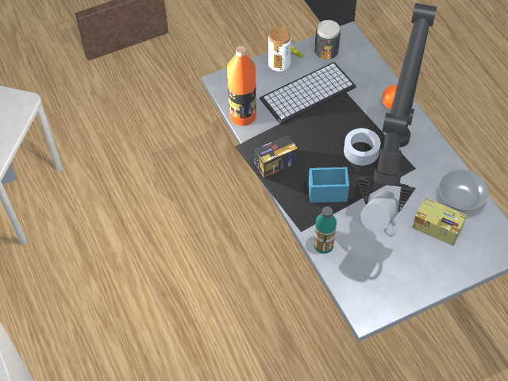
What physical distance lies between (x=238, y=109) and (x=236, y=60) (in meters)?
0.201

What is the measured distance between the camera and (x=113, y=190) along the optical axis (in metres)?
3.633

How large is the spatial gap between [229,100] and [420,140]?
0.627 meters

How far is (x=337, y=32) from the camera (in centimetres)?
290.4

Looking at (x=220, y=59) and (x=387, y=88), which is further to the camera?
(x=220, y=59)

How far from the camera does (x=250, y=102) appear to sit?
274.5 cm

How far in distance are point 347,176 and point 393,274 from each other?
0.325 m

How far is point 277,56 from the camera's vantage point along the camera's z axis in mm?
2896

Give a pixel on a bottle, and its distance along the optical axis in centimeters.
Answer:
[325,231], 244.9 centimeters

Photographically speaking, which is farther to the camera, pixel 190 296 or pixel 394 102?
pixel 190 296

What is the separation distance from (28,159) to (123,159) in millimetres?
412

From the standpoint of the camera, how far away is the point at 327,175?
8.688ft

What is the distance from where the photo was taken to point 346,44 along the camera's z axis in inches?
119.31

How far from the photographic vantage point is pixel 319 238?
249.1cm

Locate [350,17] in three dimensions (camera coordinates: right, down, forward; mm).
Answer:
(433, -779, 3882)

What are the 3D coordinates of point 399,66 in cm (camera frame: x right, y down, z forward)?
(67.6, -57.7, 401.2)

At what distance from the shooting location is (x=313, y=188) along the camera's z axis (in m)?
2.590

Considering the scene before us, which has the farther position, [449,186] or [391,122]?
[449,186]
